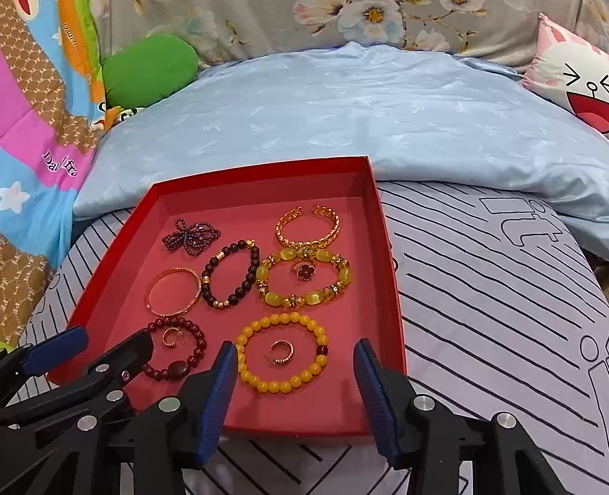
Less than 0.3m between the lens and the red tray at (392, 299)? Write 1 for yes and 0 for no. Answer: 1
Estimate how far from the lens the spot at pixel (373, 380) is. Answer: 0.091m.
